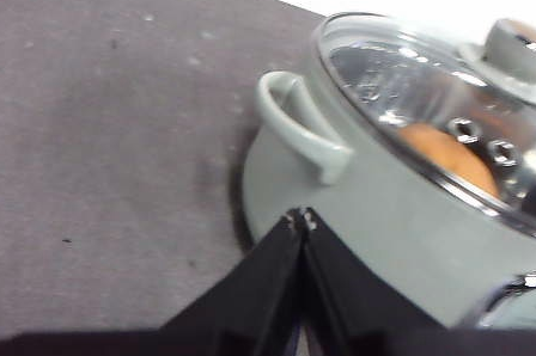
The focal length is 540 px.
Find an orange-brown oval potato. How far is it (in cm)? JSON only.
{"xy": [439, 146], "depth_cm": 36.6}
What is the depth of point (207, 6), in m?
0.686
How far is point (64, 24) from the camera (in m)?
0.508
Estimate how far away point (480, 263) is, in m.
0.256
